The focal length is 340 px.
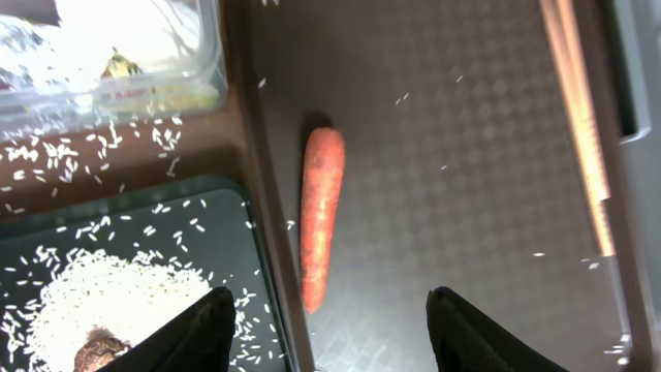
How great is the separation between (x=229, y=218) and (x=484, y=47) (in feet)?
0.819

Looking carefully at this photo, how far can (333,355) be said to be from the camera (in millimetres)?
257

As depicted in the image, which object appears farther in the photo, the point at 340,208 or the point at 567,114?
the point at 567,114

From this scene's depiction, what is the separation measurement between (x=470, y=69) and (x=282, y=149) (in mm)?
168

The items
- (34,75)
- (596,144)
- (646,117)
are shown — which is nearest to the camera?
(34,75)

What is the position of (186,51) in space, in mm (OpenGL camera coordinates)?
(-97, 90, -221)

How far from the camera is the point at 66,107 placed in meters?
0.189

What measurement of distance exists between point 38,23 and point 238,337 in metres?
0.235

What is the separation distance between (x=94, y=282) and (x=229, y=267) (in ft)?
0.308

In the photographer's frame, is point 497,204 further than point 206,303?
Yes

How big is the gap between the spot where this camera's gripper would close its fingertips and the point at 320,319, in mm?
176

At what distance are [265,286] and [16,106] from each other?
18.0cm

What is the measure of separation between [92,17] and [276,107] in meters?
0.124

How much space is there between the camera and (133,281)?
23.8 centimetres

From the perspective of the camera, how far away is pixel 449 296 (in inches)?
3.33

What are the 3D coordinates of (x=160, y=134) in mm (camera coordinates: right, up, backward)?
(-128, 38, -247)

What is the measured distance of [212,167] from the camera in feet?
0.824

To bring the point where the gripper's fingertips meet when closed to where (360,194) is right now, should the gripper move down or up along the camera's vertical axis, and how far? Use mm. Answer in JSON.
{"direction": "up", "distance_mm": 27}

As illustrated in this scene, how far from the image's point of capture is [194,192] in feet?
0.809

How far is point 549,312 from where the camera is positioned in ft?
0.921

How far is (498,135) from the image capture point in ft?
0.913

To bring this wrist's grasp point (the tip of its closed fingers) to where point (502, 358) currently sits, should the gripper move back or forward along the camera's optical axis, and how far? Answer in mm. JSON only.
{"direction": "back", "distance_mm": 37}

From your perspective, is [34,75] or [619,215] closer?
[34,75]

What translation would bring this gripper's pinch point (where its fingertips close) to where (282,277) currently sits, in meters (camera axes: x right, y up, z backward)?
(-0.035, -0.032, -0.146)

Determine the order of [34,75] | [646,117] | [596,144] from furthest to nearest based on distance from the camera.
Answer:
[596,144] > [646,117] > [34,75]

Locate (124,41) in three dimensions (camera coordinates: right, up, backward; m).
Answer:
(-0.130, 0.090, -0.207)

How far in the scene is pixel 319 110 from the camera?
0.856ft
